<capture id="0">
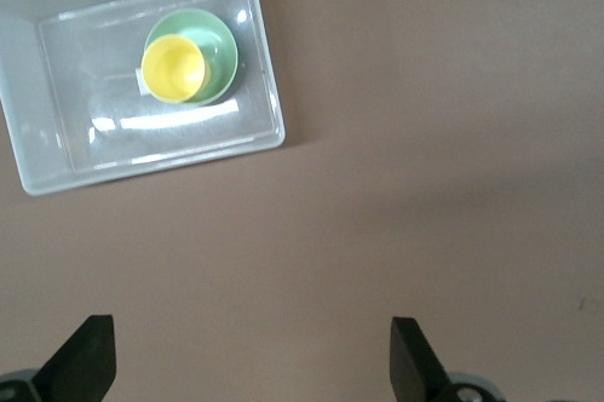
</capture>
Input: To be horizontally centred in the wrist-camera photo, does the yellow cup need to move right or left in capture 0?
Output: right
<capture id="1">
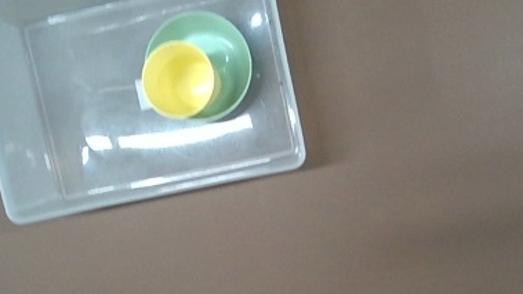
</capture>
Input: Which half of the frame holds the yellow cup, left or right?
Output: left
